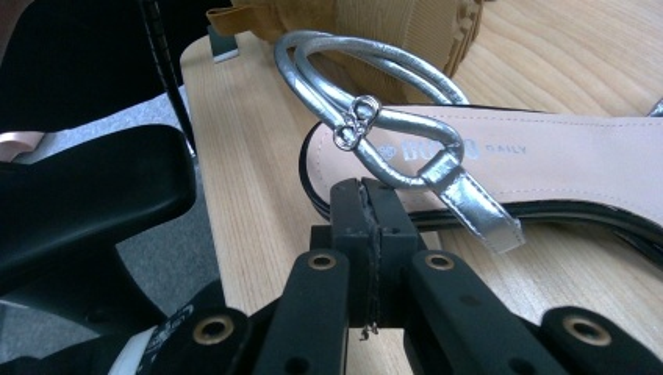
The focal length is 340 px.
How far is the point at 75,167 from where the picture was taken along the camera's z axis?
23.8cm

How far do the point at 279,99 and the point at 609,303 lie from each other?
0.197 m

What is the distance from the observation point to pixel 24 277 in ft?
0.692

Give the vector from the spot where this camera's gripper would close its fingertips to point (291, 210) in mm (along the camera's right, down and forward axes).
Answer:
(-29, 5, 62)

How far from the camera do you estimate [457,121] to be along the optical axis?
0.380ft

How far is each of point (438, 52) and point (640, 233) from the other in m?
0.114

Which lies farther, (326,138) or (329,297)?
(326,138)

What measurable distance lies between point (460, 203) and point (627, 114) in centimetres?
16.0

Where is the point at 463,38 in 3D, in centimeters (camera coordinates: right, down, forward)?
(7.4, -8.3, 18.8)

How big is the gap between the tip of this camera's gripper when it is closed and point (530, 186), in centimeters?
5.9

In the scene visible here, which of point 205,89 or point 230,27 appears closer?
point 230,27

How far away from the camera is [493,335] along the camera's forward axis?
2.02 inches

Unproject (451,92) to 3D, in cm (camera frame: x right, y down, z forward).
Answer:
(4.6, -3.6, 13.0)

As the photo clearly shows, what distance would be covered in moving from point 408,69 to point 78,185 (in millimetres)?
227

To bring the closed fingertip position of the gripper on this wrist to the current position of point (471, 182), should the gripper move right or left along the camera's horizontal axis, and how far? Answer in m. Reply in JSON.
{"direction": "right", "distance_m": 0.023}

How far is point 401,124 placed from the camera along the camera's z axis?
8.3 cm

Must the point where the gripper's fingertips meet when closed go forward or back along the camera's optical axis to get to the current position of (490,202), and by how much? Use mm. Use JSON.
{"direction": "back", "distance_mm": 38}

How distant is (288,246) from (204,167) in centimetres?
7.7

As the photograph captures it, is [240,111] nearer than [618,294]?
No

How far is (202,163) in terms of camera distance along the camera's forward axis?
0.669 feet

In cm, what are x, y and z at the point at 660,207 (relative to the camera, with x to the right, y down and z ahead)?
(12.1, 0.7, 12.4)

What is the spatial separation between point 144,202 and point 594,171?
23.8 cm

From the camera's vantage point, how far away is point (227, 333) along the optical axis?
5.6cm

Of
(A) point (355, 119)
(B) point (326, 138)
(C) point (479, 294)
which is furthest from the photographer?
(B) point (326, 138)

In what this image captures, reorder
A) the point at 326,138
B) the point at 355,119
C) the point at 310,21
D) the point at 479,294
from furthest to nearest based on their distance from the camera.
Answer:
the point at 310,21, the point at 326,138, the point at 355,119, the point at 479,294

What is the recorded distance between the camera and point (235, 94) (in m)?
0.234

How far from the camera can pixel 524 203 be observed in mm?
112
